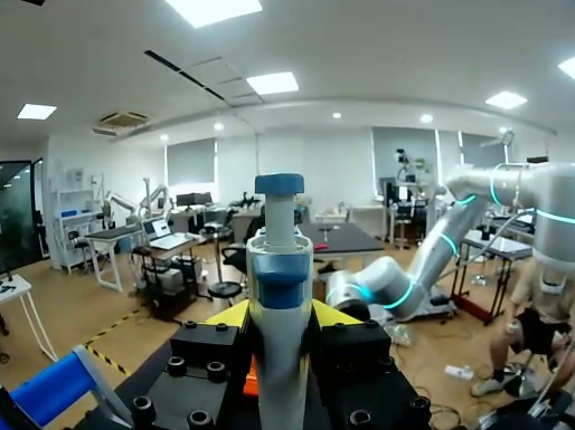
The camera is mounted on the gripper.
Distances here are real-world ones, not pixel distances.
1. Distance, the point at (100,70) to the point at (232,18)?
Close to 1.5 m.
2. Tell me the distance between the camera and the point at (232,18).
It's 1.4 m away.
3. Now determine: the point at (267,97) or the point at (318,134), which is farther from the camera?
That's the point at (318,134).
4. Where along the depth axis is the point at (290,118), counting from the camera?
4.3 m, roughly.
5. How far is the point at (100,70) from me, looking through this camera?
1.5 m from the camera.
